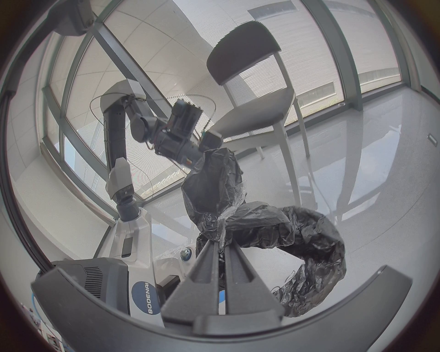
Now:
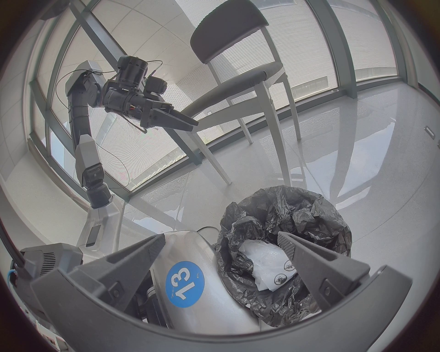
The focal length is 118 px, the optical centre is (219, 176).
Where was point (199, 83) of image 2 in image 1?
[214, 101]
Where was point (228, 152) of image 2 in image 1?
[241, 166]
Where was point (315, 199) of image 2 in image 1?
[318, 218]
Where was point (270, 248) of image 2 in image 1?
[281, 255]
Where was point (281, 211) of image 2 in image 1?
[292, 227]
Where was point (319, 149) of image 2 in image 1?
[326, 165]
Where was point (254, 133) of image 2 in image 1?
[265, 148]
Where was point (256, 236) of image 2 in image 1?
[272, 246]
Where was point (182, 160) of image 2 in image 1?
hidden
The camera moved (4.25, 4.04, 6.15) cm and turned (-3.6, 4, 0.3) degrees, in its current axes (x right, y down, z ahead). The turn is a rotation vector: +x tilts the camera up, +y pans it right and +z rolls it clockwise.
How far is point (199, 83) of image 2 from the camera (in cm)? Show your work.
In image 1: (214, 101)
Lens distortion: too large to triangulate
Estimated depth ≈ 73.6 cm
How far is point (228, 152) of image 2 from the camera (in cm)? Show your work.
In image 1: (241, 166)
Lens distortion: small
Without the rotation = (241, 166) rotated by (3.6, -4, -0.3) degrees = (233, 159)
Shift in y = 159 - 152 = 7 px, too small to triangulate
Estimated depth ≈ 88.8 cm
